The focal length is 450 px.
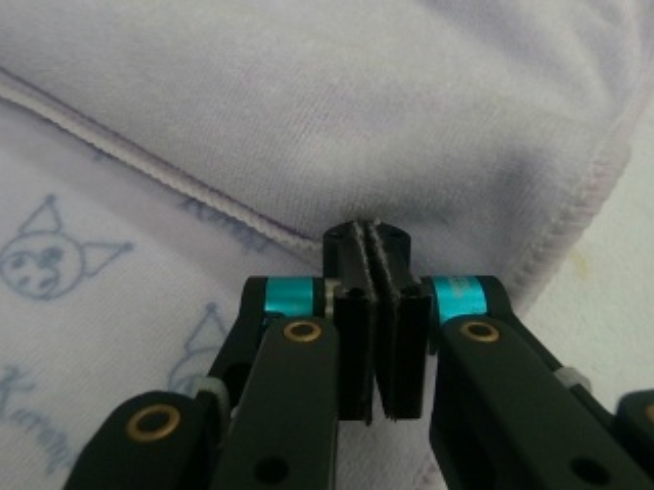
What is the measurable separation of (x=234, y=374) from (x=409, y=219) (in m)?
0.05

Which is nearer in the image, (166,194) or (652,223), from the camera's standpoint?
(166,194)

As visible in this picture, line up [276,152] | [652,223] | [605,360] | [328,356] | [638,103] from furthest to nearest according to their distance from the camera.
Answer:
[638,103] > [652,223] > [605,360] > [276,152] > [328,356]

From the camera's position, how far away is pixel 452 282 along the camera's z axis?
8.1 cm

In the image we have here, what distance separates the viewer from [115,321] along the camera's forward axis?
0.338 ft

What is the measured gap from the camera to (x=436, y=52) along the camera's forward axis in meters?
0.17

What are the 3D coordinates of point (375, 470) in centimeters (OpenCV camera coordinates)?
(1.0, 4.8, 9.4)

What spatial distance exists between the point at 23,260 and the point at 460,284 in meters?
0.10

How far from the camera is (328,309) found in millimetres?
78

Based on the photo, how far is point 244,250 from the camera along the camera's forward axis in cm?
10.0

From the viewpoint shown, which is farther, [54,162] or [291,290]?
[54,162]

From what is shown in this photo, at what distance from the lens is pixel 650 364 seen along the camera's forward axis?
115mm

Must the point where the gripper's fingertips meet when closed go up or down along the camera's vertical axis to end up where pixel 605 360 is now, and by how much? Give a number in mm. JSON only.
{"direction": "down", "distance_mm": 23}

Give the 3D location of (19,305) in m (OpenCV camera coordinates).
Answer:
(-0.072, 0.014, 0.101)

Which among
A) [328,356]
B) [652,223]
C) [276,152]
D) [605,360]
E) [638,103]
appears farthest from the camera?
[638,103]

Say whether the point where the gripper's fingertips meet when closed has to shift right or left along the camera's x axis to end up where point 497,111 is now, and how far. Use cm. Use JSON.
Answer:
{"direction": "right", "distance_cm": 2.7}

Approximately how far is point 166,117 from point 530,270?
3.30 inches

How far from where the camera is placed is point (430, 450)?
0.09 metres

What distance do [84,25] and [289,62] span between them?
0.07m

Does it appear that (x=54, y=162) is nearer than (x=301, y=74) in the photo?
No

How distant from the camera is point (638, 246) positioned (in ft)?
0.44

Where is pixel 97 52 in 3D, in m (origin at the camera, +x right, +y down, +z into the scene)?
(-0.056, -0.047, 0.106)

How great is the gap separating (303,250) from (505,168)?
4.5 centimetres

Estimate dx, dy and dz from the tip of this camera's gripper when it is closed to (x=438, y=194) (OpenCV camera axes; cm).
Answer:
(1.6, -1.6, -2.3)

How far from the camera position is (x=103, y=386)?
9.5 centimetres

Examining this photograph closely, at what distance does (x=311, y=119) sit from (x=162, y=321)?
58 millimetres

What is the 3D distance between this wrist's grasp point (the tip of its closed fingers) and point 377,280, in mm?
29
